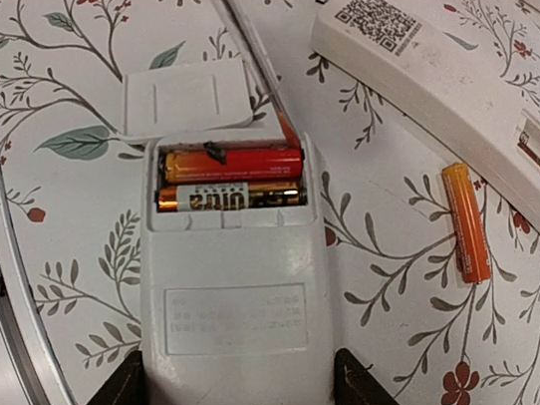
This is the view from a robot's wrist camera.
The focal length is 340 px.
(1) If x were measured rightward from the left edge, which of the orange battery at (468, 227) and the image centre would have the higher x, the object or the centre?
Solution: the object
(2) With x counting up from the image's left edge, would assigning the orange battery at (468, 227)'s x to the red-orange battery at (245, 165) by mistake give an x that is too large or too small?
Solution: too large
